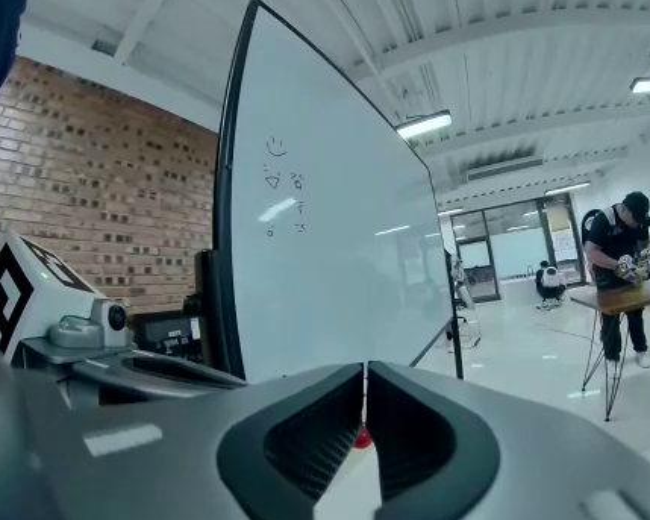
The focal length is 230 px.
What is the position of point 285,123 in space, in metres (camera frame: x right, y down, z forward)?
(-0.076, -0.235, 0.368)

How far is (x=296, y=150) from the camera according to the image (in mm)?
379

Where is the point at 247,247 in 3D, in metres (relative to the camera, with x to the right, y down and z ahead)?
(-0.096, -0.015, 0.287)

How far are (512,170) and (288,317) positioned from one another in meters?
3.890

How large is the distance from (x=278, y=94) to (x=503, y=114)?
2.900 meters

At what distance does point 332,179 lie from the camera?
0.449 meters

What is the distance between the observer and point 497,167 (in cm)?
267.7

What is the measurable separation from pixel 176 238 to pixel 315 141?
129.0cm

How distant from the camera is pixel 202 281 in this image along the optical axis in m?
0.240

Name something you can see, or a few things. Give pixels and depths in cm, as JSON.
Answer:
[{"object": "whiteboard", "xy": [329, 250], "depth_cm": 40.9}]

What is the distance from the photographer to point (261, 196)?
1.031 ft

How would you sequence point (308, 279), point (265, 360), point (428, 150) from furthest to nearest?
point (428, 150), point (308, 279), point (265, 360)

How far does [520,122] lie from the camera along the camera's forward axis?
184.6 cm

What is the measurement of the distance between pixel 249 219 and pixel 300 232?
90 mm

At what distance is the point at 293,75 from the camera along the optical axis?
402mm

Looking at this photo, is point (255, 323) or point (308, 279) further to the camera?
point (308, 279)

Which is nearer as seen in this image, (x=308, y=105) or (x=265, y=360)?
(x=265, y=360)

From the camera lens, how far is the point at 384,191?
629mm
